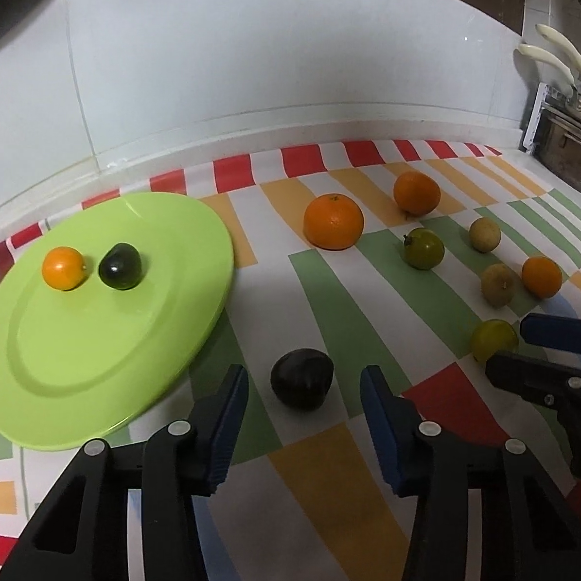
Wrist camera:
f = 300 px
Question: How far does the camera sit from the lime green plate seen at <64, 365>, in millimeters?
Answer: Maybe 132 mm.

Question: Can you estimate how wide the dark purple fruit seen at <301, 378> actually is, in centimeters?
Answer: About 2.6 cm, judging by the image.

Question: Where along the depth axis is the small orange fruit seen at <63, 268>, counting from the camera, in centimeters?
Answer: Its depth is about 15.7 cm.

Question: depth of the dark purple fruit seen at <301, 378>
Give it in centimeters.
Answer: Estimated at 12.0 cm.

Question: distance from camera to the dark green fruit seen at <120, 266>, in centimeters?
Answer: It's about 15.8 cm away.

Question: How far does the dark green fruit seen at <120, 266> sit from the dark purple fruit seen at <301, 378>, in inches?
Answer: I'd say 5.1 in.

